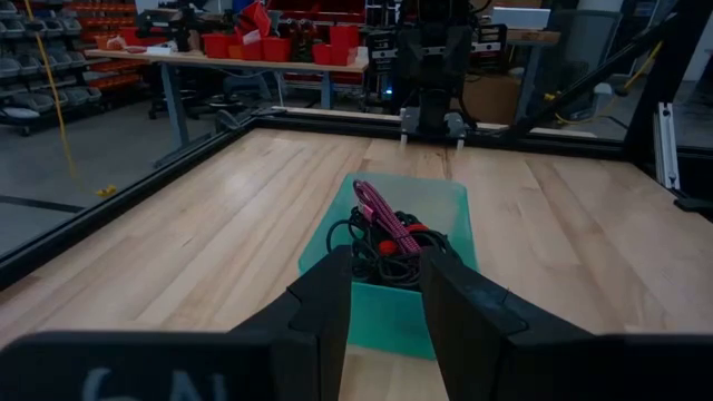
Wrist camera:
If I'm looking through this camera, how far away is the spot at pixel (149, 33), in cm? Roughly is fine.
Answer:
I'd say 245 centimetres.
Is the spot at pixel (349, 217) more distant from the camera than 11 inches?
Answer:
yes
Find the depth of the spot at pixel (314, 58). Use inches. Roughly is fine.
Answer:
Around 82 inches.
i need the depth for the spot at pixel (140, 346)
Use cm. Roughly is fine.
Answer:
3 centimetres from the camera.
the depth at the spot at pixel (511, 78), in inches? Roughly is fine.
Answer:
It's roughly 89 inches from the lens.
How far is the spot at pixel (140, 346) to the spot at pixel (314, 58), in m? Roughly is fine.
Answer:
Estimated: 2.24 metres.
